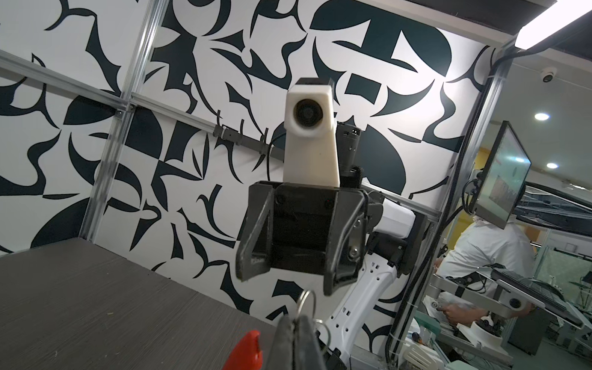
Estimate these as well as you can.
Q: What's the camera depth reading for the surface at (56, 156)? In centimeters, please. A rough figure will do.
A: Around 66 cm.
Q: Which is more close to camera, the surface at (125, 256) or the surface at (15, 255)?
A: The surface at (15, 255).
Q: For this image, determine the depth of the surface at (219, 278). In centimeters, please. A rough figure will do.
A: Around 80 cm.
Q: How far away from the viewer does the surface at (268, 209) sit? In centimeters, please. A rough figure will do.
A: Around 19 cm.
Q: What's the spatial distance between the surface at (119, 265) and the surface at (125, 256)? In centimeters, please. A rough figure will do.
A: Around 13 cm.
